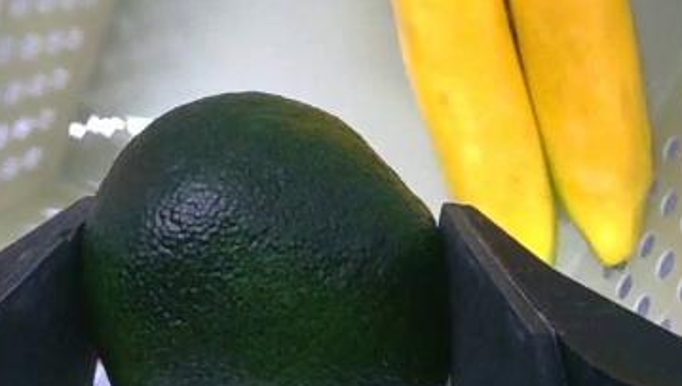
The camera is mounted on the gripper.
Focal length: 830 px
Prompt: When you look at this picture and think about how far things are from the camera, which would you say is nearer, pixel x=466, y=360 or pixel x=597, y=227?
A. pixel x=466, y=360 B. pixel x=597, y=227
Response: A.

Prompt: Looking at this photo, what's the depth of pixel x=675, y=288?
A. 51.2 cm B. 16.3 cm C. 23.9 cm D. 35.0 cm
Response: C.

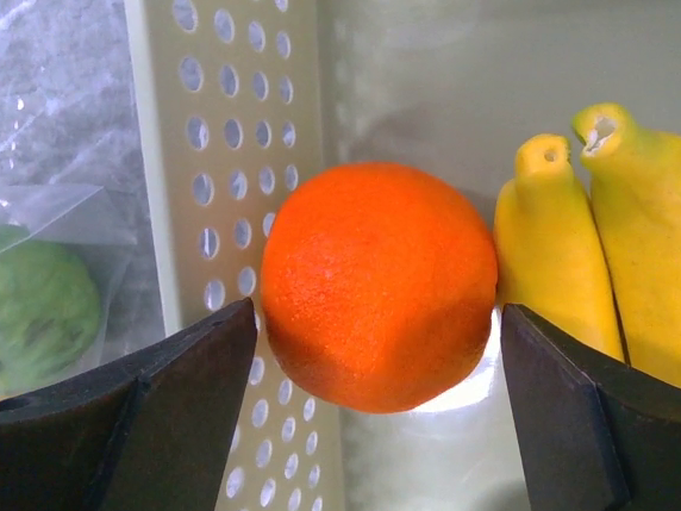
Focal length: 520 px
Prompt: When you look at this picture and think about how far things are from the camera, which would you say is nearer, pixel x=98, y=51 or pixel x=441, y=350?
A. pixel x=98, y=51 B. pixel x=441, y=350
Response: B.

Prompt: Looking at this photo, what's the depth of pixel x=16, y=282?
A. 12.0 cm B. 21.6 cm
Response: B.

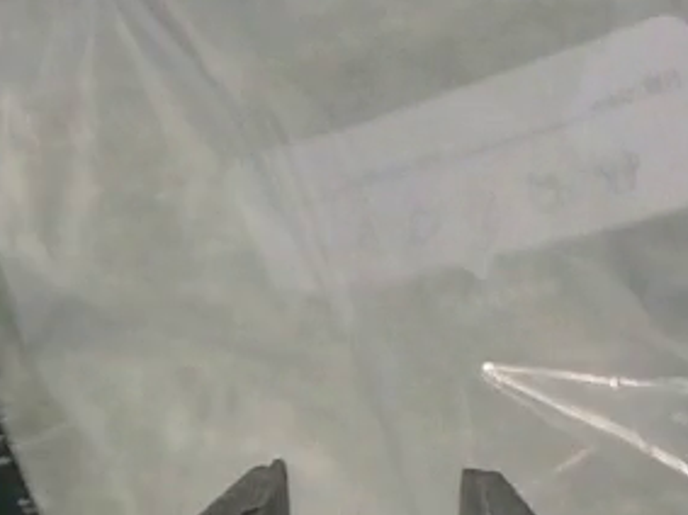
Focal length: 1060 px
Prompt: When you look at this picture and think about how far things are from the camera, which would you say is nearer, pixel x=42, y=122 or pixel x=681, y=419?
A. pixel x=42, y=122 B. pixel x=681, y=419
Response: B.

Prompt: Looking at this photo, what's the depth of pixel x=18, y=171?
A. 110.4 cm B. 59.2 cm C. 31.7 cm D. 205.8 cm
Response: B.

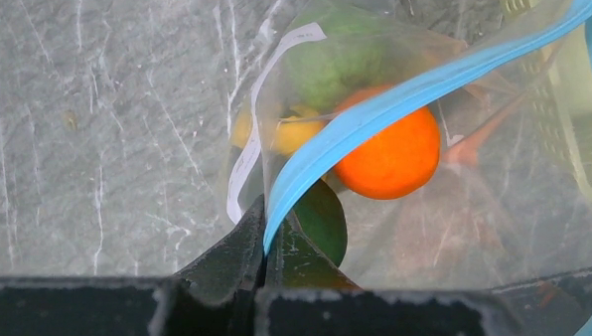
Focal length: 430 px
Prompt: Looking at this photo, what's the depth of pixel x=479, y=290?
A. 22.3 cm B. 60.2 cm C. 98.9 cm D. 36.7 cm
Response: D.

